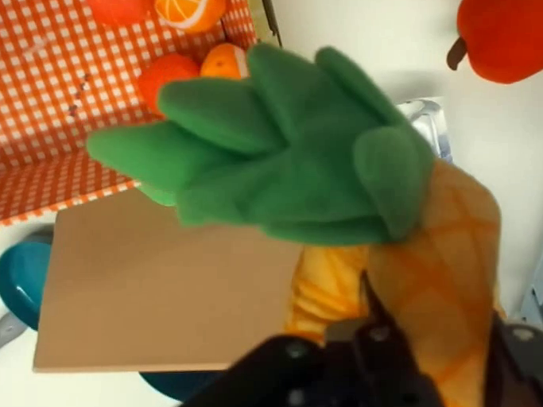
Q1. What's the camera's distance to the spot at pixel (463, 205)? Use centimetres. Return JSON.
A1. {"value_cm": 14.8}

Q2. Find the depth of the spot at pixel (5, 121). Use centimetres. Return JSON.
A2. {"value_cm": 47.8}

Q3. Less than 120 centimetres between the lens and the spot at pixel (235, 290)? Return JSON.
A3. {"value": true}

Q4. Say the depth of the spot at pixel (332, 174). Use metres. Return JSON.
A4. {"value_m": 0.145}

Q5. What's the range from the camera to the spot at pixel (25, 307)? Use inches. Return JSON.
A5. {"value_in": 25.1}

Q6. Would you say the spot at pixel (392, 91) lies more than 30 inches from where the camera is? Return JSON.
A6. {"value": false}

